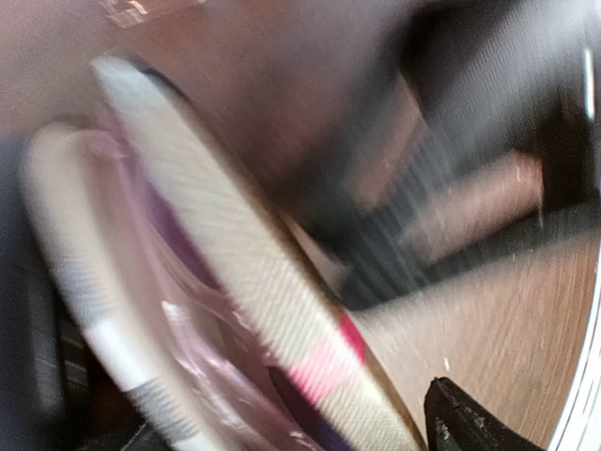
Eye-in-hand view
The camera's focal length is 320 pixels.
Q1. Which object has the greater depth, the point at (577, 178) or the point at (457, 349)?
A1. the point at (457, 349)

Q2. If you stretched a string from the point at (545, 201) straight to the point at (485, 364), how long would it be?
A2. roughly 12.7cm

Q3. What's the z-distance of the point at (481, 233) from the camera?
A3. roughly 6.6cm

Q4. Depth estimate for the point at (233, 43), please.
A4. roughly 14.5cm

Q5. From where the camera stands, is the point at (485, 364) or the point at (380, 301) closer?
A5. the point at (380, 301)

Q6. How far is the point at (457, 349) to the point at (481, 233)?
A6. roughly 10.9cm

